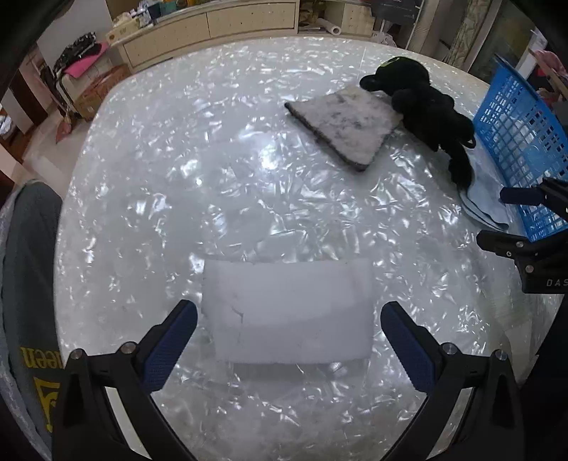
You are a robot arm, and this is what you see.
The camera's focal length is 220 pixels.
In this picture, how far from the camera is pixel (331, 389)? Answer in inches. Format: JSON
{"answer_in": 4.3}
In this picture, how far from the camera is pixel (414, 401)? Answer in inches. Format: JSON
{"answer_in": 4.0}
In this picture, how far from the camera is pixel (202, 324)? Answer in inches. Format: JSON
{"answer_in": 4.7}
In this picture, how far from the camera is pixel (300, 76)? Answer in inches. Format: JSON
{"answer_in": 8.1}
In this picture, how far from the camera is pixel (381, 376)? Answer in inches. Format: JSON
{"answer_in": 4.4}
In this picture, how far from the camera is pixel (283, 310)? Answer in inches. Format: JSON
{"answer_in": 4.2}
